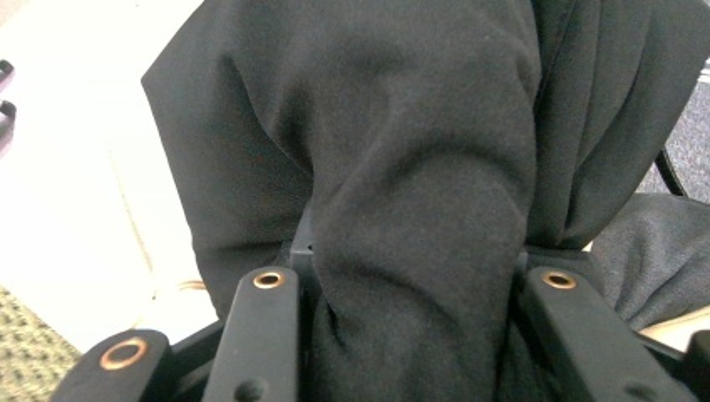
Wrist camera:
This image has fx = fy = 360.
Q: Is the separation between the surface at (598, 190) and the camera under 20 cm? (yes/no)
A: yes
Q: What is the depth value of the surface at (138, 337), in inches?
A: 2.5 in
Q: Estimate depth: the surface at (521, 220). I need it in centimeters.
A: 6.9 cm
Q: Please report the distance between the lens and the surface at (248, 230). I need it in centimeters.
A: 13.2 cm
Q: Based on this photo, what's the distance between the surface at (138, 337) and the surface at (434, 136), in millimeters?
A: 64 mm
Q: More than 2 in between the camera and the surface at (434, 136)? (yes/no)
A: yes
